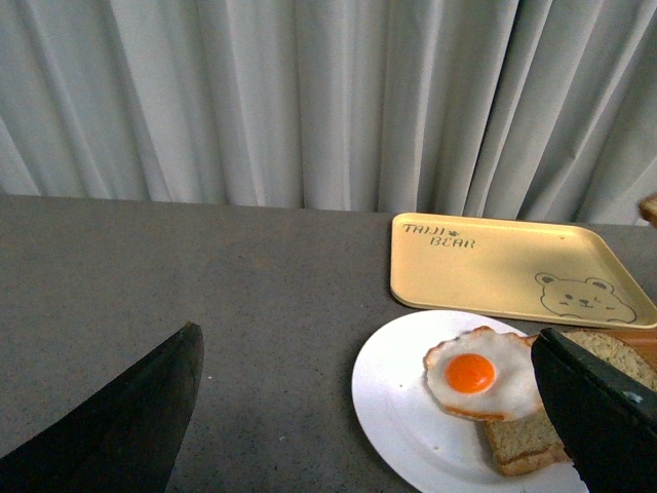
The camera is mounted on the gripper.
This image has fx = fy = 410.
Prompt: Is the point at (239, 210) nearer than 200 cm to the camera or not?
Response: yes

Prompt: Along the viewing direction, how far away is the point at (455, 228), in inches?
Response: Roughly 25.7 in.

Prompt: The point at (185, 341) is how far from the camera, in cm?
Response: The point at (185, 341) sits about 9.1 cm away.

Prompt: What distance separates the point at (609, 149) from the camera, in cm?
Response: Looks like 61.8 cm.

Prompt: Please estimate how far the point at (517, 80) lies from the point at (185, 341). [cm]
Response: 58.3 cm or so.

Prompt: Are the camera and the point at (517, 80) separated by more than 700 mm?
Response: no

